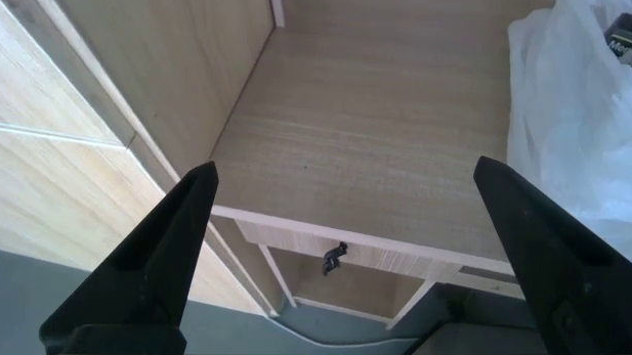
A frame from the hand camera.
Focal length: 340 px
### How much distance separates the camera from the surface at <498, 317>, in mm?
About 952 mm.

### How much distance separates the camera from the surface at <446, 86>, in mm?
About 456 mm.

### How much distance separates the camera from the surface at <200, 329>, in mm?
About 965 mm.

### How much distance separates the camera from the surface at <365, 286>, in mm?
About 896 mm.

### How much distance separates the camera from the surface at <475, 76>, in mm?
About 467 mm.

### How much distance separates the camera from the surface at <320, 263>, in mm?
About 930 mm.

